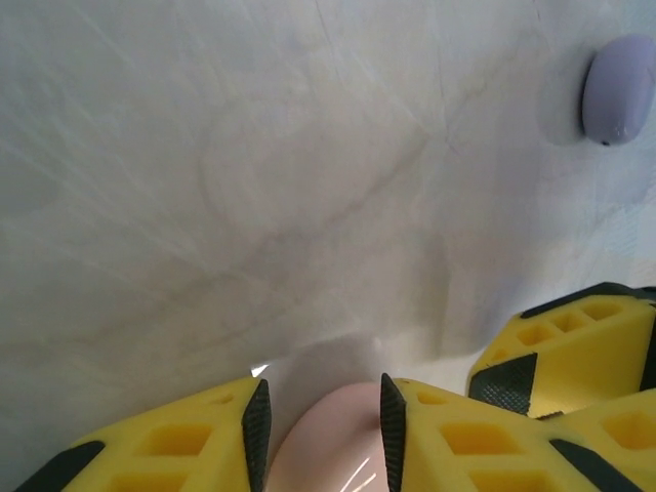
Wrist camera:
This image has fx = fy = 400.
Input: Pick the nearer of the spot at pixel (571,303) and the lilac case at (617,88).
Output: In the comparison between the spot at pixel (571,303) and the lilac case at (617,88), the closer to the camera is the spot at pixel (571,303).
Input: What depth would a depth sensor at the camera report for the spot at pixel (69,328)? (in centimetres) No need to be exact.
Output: From where the picture was taken, the spot at pixel (69,328) is about 6cm away.
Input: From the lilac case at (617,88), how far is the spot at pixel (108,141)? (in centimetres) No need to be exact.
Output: The vector from the lilac case at (617,88) to the spot at pixel (108,141) has a length of 20cm.
